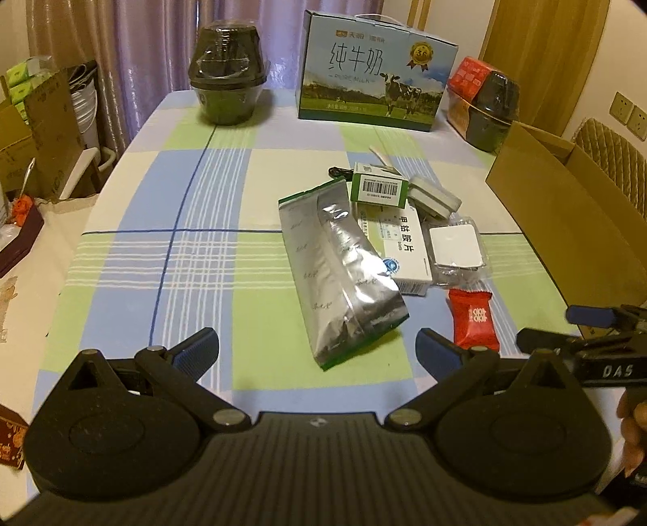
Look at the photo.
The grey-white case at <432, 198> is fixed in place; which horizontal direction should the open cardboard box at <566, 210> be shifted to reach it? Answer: Left
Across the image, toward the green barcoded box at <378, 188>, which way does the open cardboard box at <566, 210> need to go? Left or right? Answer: Left
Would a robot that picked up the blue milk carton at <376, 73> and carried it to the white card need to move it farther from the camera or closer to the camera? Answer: Closer
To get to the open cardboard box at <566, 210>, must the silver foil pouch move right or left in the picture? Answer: Right
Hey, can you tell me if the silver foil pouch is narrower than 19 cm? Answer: Yes
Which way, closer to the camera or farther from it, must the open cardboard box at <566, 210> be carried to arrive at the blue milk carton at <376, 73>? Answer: Farther
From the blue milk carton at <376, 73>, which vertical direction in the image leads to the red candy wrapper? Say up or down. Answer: Down
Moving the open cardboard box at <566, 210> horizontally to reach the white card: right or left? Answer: Left
